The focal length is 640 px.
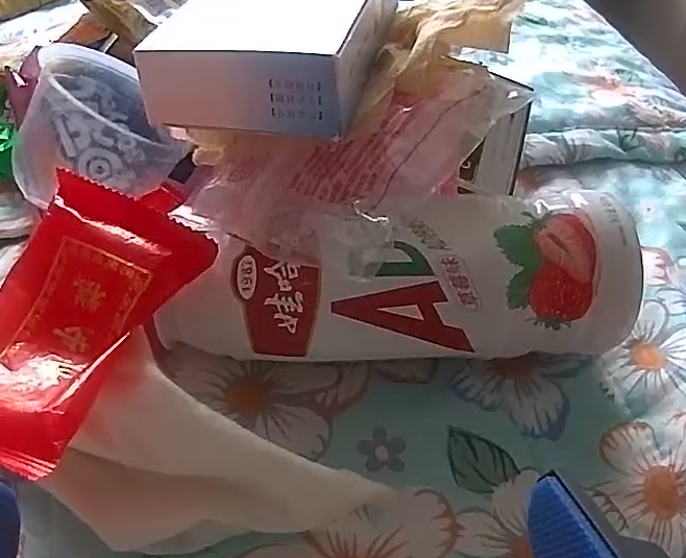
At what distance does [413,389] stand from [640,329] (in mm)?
118

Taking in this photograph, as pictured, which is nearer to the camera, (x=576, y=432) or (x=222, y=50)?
(x=222, y=50)

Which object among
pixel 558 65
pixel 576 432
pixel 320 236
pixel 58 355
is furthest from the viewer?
pixel 558 65

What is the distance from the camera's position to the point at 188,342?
238 mm

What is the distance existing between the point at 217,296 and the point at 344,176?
0.061 meters

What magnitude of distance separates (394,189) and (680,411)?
15.7 cm

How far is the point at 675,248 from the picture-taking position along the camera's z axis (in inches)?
12.60

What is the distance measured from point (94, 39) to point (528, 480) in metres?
0.314

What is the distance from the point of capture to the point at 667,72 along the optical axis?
4.476 feet

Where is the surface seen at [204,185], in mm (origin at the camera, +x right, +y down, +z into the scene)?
(-53, -37, 243)

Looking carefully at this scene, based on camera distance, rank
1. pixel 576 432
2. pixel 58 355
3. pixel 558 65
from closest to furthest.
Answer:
pixel 58 355 → pixel 576 432 → pixel 558 65

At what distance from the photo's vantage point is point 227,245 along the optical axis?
228mm

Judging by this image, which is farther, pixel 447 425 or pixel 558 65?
pixel 558 65

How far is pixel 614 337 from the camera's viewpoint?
0.765 ft

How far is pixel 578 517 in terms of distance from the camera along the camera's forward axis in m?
0.098

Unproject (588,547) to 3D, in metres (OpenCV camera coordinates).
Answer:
(0.040, 0.042, 0.091)

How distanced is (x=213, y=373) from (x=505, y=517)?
0.124 metres

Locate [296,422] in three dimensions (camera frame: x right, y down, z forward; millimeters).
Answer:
(-17, 55, 241)

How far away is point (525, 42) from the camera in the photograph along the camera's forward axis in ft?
1.508

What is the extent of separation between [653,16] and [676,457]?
1464 millimetres

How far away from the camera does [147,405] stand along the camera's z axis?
18.5cm

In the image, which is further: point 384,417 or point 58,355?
point 384,417

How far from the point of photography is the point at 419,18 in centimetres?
24.9
